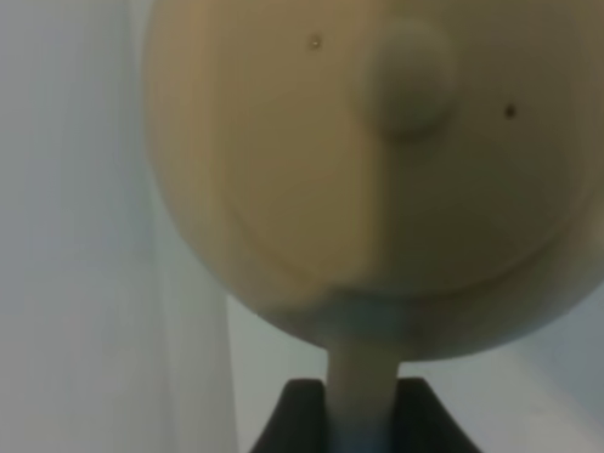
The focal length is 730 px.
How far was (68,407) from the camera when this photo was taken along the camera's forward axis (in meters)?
0.331

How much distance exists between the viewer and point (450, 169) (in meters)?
0.101

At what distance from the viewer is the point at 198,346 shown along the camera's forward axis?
1.115 ft

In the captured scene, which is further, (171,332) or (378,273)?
(171,332)

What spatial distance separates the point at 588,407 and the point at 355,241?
6.41 inches

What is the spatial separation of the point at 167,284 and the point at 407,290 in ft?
0.789

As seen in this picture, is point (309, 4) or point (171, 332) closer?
point (309, 4)

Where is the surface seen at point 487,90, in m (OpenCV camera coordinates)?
(0.025, -0.019, 0.099)

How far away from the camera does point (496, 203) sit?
0.103 metres

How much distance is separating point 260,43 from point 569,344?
6.71 inches

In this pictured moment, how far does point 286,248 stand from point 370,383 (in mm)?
23

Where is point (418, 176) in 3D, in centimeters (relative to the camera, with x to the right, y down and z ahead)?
(1.6, -0.7, 10.1)

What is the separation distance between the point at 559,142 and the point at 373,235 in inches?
1.15

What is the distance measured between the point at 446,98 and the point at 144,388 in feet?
0.898

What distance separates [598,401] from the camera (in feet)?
0.750

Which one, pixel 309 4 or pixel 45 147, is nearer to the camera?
pixel 309 4

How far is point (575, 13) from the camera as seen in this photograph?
0.330ft

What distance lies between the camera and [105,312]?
321 millimetres

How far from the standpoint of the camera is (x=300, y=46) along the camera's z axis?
9.9 cm

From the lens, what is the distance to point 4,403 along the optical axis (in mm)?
321

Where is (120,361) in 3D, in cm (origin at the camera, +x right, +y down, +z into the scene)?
(-7.9, 5.9, 33.1)
